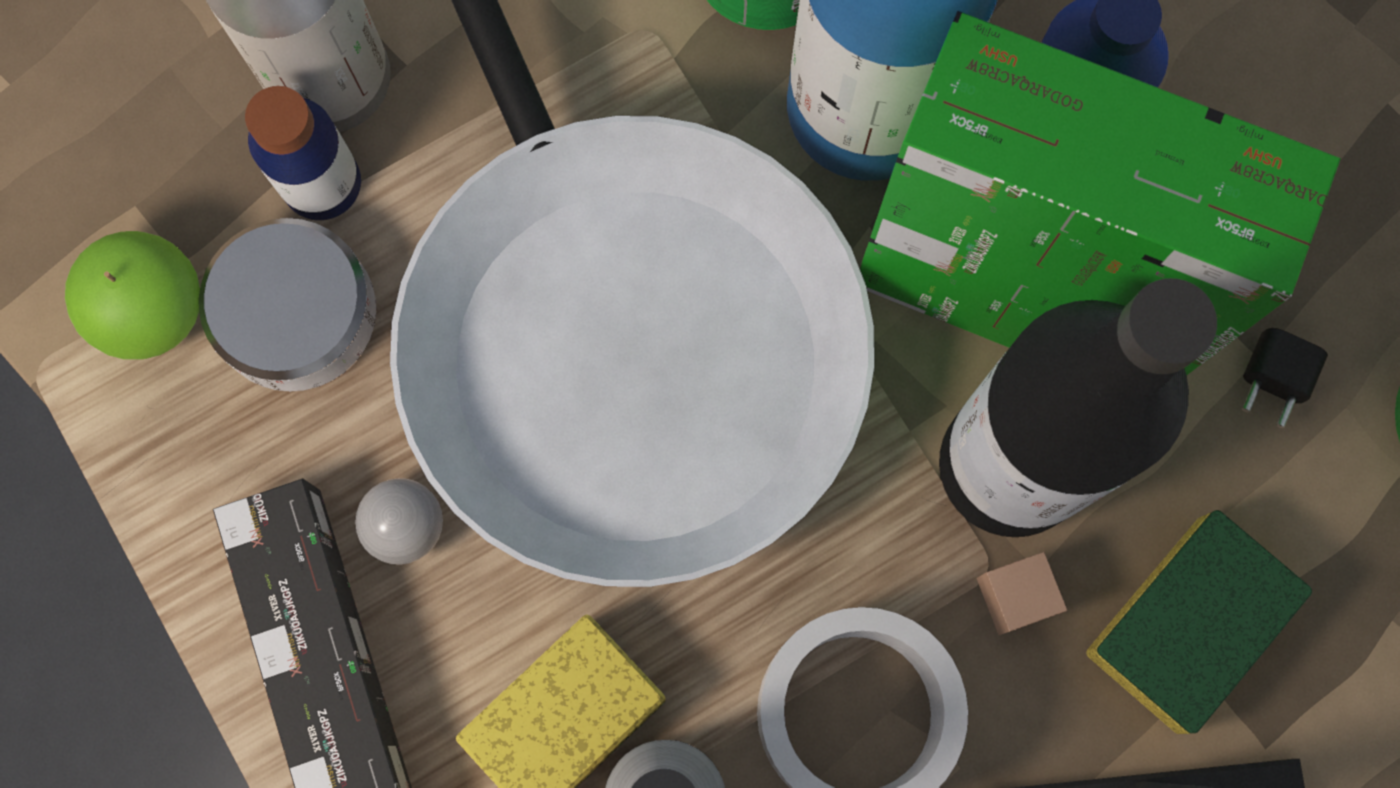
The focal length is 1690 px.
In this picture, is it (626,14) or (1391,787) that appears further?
(626,14)

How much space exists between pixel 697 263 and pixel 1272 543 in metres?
0.329

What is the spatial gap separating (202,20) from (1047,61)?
0.480 metres

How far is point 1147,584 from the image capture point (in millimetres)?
843

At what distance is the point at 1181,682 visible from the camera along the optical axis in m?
0.822

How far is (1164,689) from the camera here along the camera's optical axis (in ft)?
2.693

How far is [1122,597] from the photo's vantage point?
2.819 ft

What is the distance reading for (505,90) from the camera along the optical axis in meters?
0.861

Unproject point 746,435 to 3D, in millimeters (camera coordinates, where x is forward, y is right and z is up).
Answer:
(871, 24, -21)

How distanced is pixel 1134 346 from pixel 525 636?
38.8cm

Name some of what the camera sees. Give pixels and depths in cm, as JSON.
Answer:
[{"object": "can", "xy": [287, 304], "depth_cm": 85.3}]

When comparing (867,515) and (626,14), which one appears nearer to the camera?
(867,515)

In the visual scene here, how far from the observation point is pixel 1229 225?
2.209ft

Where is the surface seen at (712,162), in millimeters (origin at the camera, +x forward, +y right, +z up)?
(873, 6, 119)

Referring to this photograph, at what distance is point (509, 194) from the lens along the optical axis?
0.873 metres

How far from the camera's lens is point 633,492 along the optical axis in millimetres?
865

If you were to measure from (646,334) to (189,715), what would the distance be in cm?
95.0

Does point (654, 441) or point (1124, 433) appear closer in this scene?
point (1124, 433)
